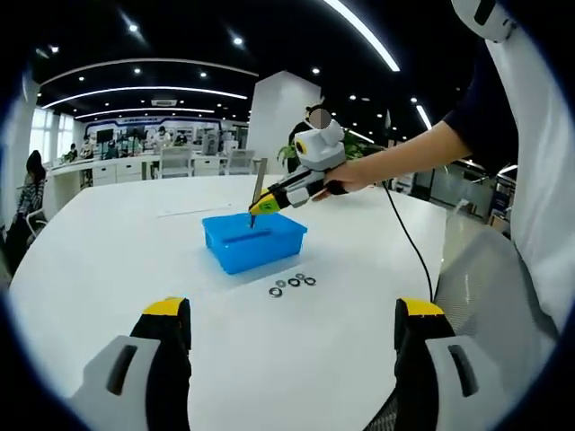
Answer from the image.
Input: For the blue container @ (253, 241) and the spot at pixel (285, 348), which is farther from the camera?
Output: The blue container @ (253, 241).
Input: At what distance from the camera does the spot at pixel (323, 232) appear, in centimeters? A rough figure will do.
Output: Around 48 cm.
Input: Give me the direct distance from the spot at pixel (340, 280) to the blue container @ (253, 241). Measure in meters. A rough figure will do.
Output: Around 0.15 m.
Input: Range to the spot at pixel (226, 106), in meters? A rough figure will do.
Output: Around 4.81 m.
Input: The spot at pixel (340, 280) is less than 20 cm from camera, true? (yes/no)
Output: No.
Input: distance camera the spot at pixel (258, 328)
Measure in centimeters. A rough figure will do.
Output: Around 19 cm.
